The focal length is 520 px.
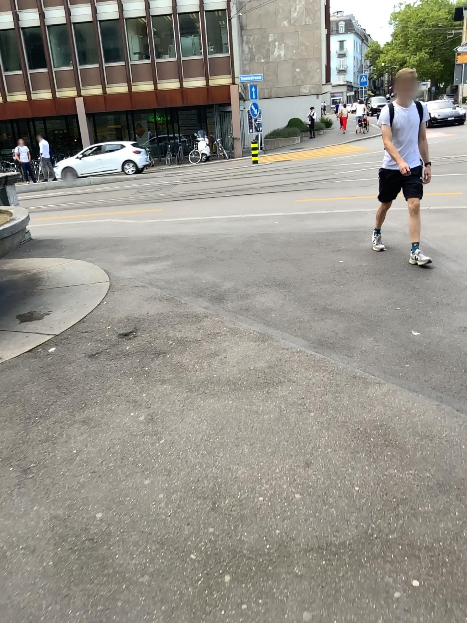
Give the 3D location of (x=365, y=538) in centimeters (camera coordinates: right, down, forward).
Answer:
(50, 88, 195)

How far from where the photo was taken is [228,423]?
2775mm

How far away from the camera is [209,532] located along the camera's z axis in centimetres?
202

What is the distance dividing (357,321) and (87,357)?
6.73ft

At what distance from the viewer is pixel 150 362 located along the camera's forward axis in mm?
3580

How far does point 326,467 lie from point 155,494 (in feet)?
2.54

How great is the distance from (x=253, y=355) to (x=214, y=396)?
60 cm

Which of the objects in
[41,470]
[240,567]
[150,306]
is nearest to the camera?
[240,567]

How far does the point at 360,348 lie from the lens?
3555mm

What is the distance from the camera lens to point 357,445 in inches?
98.3

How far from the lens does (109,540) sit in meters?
2.02

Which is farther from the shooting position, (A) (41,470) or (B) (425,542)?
(A) (41,470)

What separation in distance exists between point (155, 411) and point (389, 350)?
5.27 ft

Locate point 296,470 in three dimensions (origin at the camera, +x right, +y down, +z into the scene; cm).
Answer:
(29, 75, 236)

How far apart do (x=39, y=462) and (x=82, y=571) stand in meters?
0.81

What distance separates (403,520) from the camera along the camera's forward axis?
6.63ft

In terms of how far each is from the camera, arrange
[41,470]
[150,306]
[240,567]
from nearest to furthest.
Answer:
[240,567], [41,470], [150,306]

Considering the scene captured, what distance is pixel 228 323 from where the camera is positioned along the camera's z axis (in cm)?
418

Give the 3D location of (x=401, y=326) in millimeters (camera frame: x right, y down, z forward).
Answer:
(1251, 159, 3832)

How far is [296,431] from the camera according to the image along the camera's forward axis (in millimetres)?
2664

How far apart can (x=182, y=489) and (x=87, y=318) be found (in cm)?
254

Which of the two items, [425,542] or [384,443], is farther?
[384,443]
